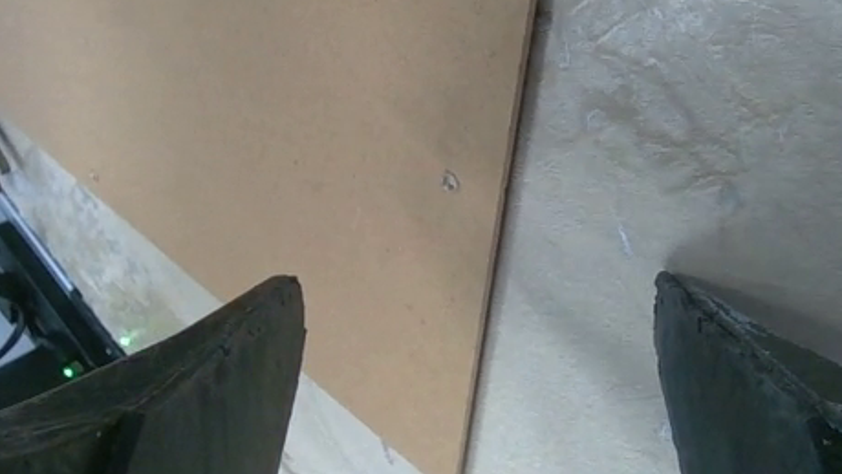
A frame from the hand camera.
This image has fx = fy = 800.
I need the distance between the fingertips and the plain brown backing board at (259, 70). (in cm) Digits only.
10
